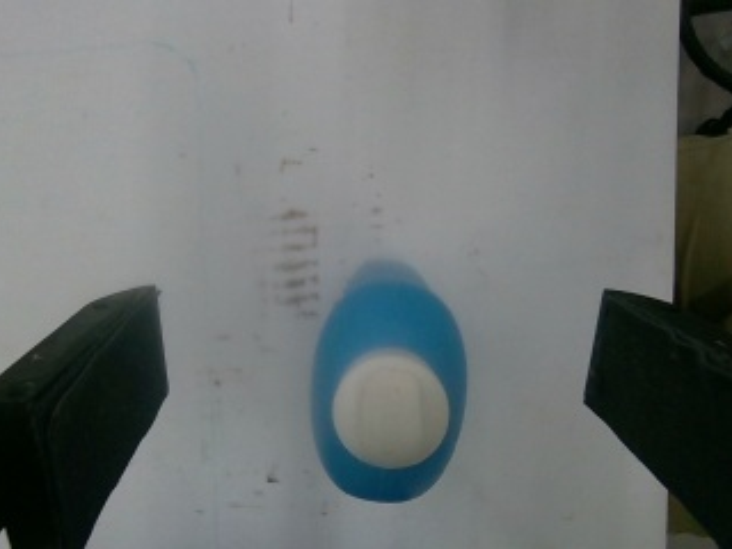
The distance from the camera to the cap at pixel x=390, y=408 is 13.2 cm.
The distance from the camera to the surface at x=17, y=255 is 33.1 cm.
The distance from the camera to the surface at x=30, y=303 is 33.3 cm.
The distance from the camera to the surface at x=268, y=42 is 32.0 cm.
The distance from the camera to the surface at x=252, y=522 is 33.8 cm.
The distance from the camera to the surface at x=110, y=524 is 34.1 cm.
